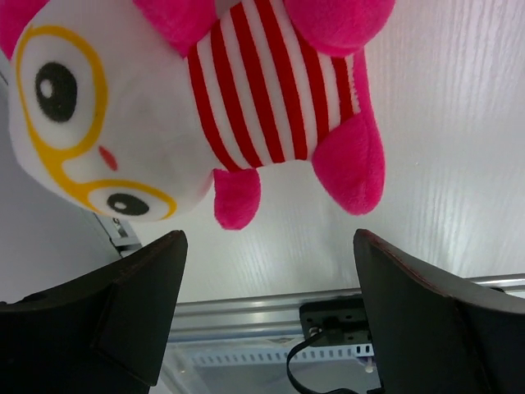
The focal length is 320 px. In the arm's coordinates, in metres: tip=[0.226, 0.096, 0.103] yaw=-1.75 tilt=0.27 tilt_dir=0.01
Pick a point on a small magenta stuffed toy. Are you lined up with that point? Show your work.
Small magenta stuffed toy: at (144, 102)
Spot straight below the gripper: (276, 150)
Offset right in the picture ≈ -0.052 m
Offset up in the picture ≈ 0.059 m
Picture right, in the arm's axes = (cos(yaw), sin(yaw)) = (cos(-1.75), sin(-1.75)) = (-0.178, -0.984)
Picture up, in the arm's axes = (-sin(yaw), cos(yaw)) = (0.984, -0.178)
Move = offset right * picture right + offset up * picture up = -0.052 * (-0.178, -0.984) + 0.059 * (0.984, -0.178) = (0.067, 0.041) m
Target = tip + move = (0.226, 0.096) + (0.067, 0.041) = (0.293, 0.137) m
Length of the move = sqrt(0.067^2 + 0.041^2) = 0.079 m
Lined up (within 0.02 m)? 0.079 >= 0.02, so no
